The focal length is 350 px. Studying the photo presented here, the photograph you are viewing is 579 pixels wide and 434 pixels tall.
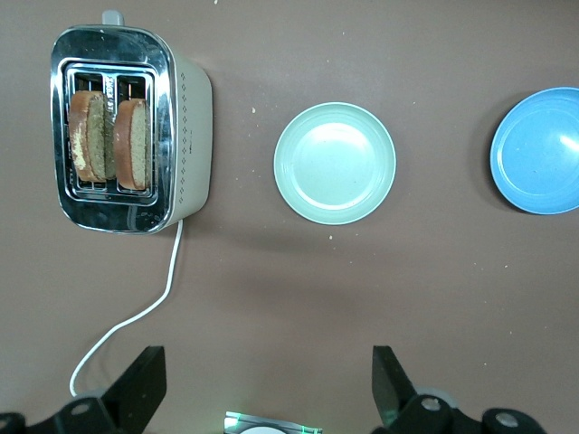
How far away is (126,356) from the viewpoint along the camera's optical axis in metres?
0.69

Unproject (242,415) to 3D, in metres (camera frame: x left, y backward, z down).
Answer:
(0.100, -0.701, 0.392)

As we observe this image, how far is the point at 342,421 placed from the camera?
692 mm

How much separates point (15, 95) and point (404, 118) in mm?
666

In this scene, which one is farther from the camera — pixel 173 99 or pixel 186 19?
pixel 186 19

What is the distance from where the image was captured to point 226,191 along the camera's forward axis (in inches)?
24.16

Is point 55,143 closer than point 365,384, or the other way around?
point 55,143

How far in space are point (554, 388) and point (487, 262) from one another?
0.29 m

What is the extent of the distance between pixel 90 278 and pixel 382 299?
0.55 meters

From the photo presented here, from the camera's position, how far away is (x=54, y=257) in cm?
65.6

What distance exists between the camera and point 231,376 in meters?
0.69

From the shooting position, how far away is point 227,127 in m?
0.59

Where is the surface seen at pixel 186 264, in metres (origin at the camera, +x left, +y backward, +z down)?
(0.194, -0.644, 0.080)

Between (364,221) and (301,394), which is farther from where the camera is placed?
(301,394)

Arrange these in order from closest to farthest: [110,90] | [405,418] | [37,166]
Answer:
[405,418] < [110,90] < [37,166]

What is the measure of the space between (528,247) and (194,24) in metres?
0.68

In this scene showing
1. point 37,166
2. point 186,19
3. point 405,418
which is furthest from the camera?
point 37,166

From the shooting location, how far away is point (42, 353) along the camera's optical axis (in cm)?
69.8

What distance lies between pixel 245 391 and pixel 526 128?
2.260 feet

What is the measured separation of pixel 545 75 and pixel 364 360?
0.57 meters

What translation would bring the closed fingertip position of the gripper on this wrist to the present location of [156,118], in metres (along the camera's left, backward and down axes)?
(0.152, -0.251, -0.184)

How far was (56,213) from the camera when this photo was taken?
0.64 metres

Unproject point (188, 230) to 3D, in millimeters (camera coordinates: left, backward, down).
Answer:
(187, -631, 17)

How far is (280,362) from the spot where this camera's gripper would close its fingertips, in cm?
55.1

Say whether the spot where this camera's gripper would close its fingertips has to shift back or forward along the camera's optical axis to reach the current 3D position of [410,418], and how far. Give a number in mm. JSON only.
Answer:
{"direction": "back", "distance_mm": 66}

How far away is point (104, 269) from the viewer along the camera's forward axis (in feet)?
2.15

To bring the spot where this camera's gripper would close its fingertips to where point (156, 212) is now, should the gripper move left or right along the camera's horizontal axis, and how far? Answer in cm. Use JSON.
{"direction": "left", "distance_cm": 16.3}
